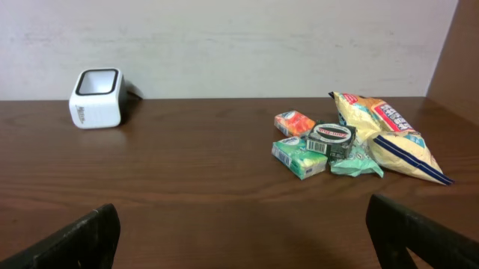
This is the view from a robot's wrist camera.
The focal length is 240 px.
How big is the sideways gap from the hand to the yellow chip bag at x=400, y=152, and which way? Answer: Just about 22.9 centimetres to the right.
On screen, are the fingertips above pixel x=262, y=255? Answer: Yes.
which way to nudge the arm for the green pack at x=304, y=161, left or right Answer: Right!
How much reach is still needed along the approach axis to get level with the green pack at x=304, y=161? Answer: Roughly 23.6 centimetres.
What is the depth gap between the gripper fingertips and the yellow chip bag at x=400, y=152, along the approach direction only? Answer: 22.9 centimetres along the approach axis.
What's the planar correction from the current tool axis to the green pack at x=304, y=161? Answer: Shift 9.8 centimetres to the right and 11.5 centimetres down.
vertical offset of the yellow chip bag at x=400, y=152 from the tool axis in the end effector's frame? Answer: It's 9.5 centimetres down.
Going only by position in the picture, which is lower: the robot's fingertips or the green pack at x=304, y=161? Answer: In the picture, the robot's fingertips appear lower than the green pack at x=304, y=161.
